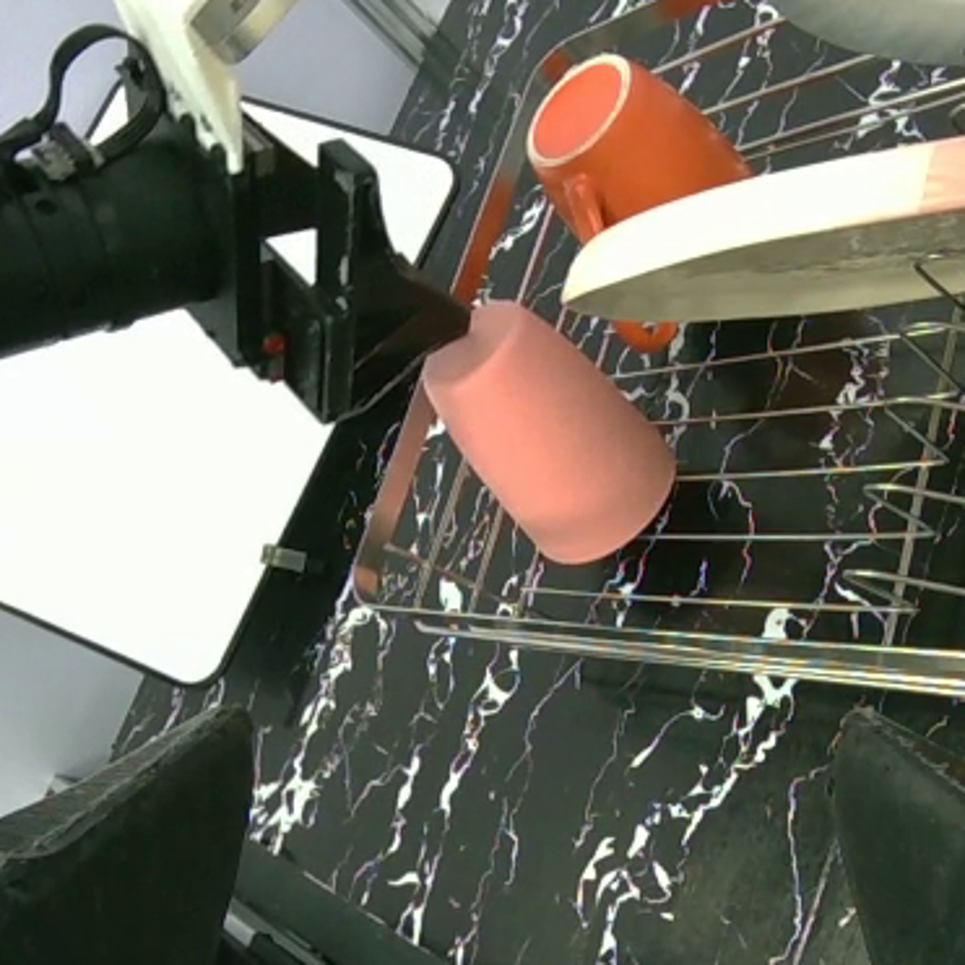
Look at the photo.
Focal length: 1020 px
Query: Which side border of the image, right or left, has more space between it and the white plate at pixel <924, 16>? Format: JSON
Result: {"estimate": "left"}
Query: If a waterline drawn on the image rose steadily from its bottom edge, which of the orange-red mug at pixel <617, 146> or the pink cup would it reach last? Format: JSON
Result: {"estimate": "the orange-red mug"}
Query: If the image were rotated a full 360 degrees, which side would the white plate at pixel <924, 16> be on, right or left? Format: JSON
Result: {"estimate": "right"}
